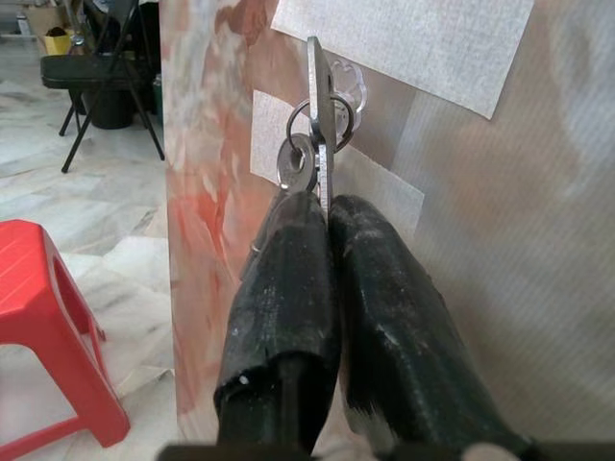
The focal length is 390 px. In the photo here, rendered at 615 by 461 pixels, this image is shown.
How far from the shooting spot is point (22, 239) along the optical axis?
0.674 m

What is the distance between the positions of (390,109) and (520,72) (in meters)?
0.035

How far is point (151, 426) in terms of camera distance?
913 millimetres

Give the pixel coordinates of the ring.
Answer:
(294, 113)

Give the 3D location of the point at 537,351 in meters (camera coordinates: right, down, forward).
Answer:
(0.057, 0.030, 0.093)

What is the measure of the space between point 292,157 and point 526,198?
7.4 centimetres

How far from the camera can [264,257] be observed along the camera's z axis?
0.224 ft

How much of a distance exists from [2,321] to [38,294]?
5.6 cm

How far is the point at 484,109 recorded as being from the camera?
92 millimetres

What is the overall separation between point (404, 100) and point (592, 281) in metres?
0.064

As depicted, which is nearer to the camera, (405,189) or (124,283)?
(405,189)

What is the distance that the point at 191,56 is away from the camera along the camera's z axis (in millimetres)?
248

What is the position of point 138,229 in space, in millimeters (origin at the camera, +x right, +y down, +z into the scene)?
(-533, 3, 1234)

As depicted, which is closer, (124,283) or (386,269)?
(386,269)

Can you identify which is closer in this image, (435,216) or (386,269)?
(386,269)

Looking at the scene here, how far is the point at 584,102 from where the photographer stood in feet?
0.258

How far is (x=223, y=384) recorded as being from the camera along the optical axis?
2.39 inches

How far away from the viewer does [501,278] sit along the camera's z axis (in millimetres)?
96
